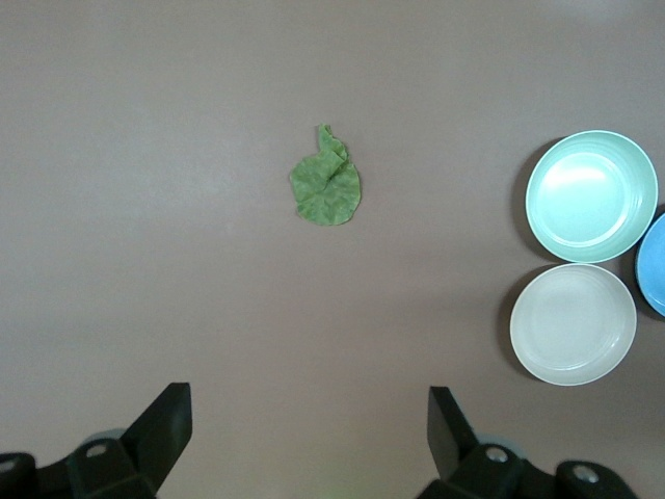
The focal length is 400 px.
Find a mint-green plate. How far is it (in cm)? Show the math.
Pixel: (592, 189)
Endpoints: (591, 131), (591, 262)
Size in the image = 262 - 131 = 131 px
True size ≈ 19.6 cm
Distance = focal length × true size / size in the image = 400 × 19.6 / 131 = 59.8 cm
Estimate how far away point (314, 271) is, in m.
0.64
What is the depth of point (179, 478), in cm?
68.1
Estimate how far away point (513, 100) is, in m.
0.60
